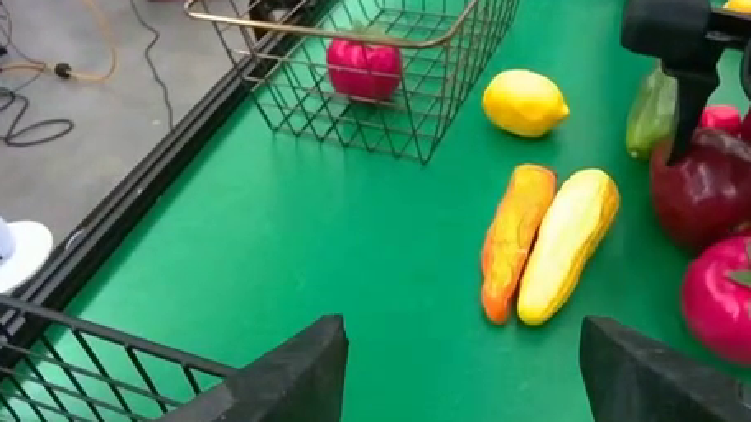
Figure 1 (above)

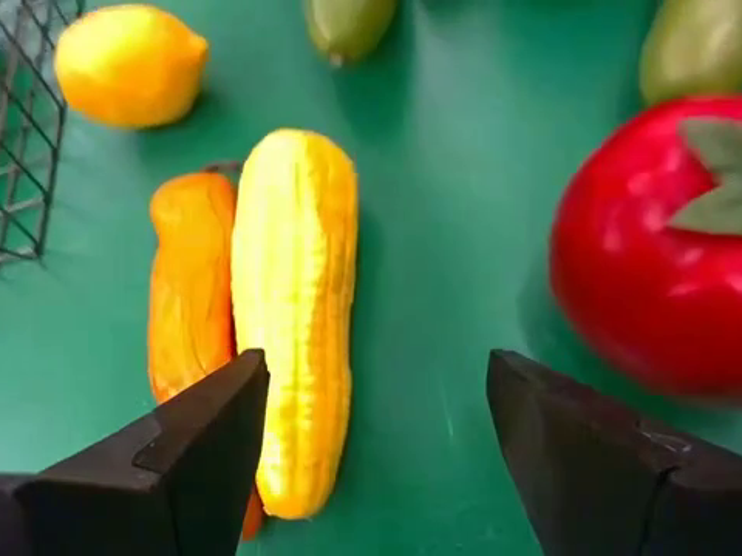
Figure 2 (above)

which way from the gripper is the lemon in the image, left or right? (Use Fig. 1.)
Right
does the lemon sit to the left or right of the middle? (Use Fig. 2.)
Left
